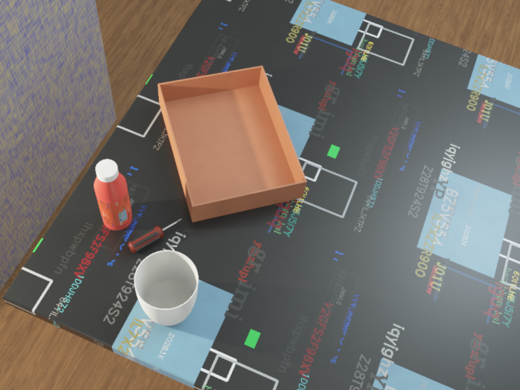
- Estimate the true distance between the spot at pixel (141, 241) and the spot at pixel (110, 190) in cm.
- 11.0 centimetres
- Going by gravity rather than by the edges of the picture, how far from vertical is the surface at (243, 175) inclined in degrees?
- 90 deg
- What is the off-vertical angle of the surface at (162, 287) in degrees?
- 90 deg
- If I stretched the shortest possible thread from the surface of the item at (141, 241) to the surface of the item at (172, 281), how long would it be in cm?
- 5.5 centimetres
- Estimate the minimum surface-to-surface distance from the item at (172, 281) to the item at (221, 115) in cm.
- 9.7 centimetres
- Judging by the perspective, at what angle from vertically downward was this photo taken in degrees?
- 30 deg
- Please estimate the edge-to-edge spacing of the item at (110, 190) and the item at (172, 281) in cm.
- 10.0 centimetres
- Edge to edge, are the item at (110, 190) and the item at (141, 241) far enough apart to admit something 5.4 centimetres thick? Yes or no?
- no
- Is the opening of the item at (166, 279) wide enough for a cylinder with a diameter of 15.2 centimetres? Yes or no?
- no
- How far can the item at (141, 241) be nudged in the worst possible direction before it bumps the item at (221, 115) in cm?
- 1.6 centimetres
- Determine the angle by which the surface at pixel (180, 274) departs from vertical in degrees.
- 7 deg
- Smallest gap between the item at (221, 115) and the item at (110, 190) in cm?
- 9.0 centimetres
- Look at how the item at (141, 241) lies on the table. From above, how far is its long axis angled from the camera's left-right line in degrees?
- 36 deg
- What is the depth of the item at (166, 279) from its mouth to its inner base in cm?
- 8.9 centimetres
